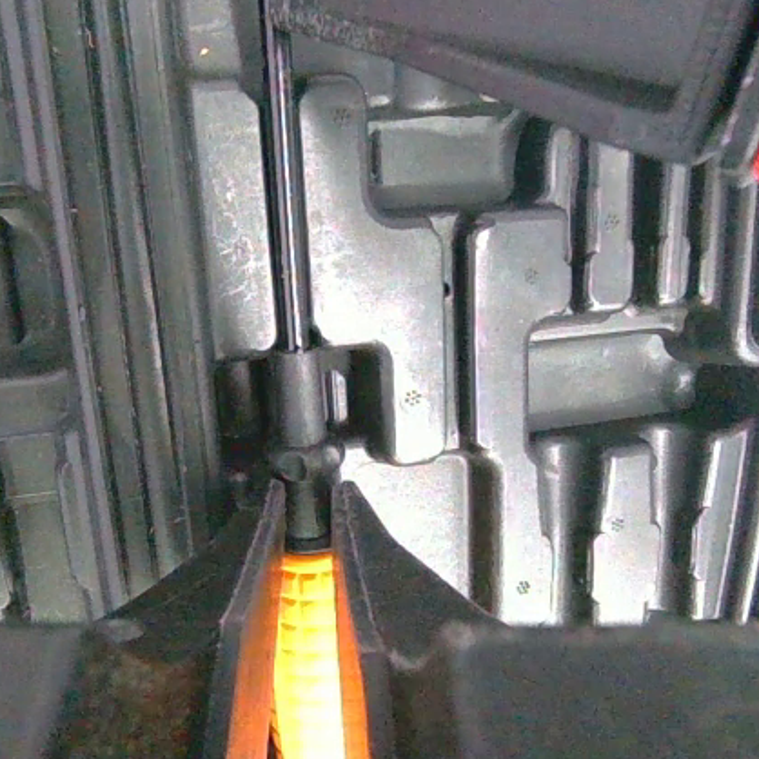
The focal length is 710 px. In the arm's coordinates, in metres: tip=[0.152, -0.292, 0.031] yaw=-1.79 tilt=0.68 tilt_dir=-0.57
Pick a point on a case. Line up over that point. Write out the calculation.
Case: at (589, 420)
Going straight down, the gripper lands at: (304, 496)
Offset right in the image ≈ 0.075 m
Offset up in the image ≈ 0.009 m
Image right, in the arm's axes = (cos(yaw), sin(yaw)) = (cos(-1.79), sin(-1.79)) = (-0.217, -0.976)
Image up, in the arm's axes = (-sin(yaw), cos(yaw)) = (0.976, -0.217)
Move = offset right * image right + offset up * image up = 0.075 * (-0.217, -0.976) + 0.009 * (0.976, -0.217) = (-0.007, -0.075) m
Goal = tip + move = (0.152, -0.292) + (-0.007, -0.075) = (0.145, -0.367) m
Distance to move = sqrt((-0.007)^2 + (-0.075)^2) = 0.075 m
Lined up before moving (within 0.02 m)? 0.075 >= 0.02, so no
